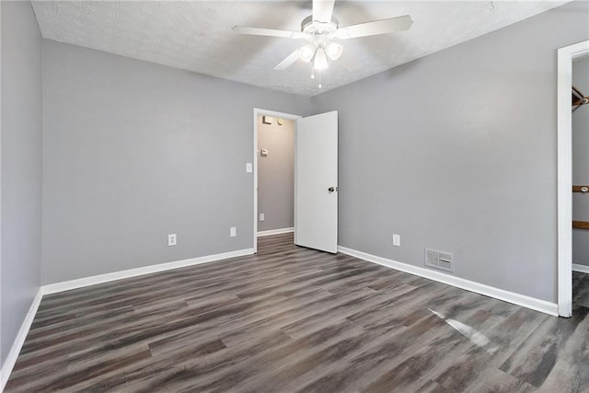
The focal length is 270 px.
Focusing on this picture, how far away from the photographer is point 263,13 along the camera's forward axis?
2111 mm

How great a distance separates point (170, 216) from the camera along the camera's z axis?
3168 millimetres

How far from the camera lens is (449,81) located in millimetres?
2699

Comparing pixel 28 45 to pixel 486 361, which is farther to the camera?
pixel 28 45

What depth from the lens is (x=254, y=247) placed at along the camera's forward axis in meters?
3.84

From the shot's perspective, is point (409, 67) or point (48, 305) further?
point (409, 67)

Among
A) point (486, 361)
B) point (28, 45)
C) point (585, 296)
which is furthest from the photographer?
point (585, 296)

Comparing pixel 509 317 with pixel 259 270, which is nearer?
pixel 509 317

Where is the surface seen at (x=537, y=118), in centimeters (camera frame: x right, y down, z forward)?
(197, -64, 218)

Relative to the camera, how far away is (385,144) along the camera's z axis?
3.32 metres

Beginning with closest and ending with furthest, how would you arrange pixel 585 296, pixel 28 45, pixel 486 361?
pixel 486 361
pixel 28 45
pixel 585 296

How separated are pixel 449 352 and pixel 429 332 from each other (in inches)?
8.2

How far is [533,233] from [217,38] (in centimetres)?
323

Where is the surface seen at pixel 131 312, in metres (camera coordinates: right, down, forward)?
(-1.29, 0.92, 2.12)

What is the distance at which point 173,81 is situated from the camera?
10.3ft

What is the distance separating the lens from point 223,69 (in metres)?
3.21

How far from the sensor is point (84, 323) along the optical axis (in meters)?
1.96

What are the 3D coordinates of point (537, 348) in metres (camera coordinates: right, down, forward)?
(1.51, 0.94, 1.67)

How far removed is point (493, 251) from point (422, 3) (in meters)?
2.17

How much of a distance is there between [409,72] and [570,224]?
2.05 m

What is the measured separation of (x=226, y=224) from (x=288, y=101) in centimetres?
209

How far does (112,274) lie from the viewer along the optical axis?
9.16ft

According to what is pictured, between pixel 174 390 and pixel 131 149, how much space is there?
96.8 inches
